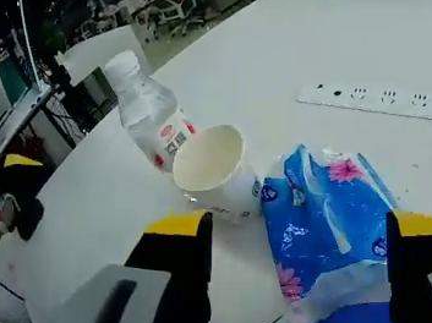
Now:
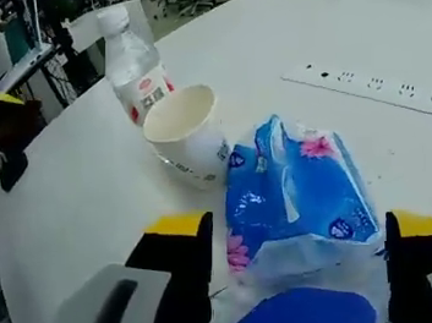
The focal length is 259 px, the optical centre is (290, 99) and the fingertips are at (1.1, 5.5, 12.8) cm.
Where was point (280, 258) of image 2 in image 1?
[334, 283]
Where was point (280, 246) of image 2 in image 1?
[336, 275]
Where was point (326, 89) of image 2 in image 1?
[341, 109]
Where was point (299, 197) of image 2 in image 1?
[341, 224]
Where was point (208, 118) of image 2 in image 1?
[240, 161]
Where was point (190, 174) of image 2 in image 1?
[226, 213]
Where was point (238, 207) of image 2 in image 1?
[283, 241]
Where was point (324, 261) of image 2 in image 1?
[372, 279]
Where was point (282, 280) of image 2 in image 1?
[336, 303]
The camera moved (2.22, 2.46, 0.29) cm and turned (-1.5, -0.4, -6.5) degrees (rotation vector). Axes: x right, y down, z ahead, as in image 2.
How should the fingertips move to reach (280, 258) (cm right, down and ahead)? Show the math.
Same point in image 1: (334, 283)
Lens distortion: too large to triangulate
Estimated depth ≈ 14.4 cm
Right of the camera ≈ -0.6 cm
Down from the camera ≈ 10.3 cm
Offset = (right, down, depth) - fingertips = (-0.6, 10.3, 14.4) - (1.1, 5.5, 12.8) = (-1.7, 4.8, 1.6) cm
If I closed now, would that point be between the fingertips? no
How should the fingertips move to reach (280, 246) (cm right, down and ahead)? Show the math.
Same point in image 1: (336, 275)
Lens distortion: too large to triangulate
Estimated depth ≈ 14.4 cm
Right of the camera ≈ -0.6 cm
Down from the camera ≈ 9.3 cm
Offset = (right, down, depth) - fingertips = (-0.6, 9.3, 14.4) - (1.1, 5.5, 12.8) = (-1.7, 3.8, 1.6) cm
If I closed now, would that point be between the fingertips? no
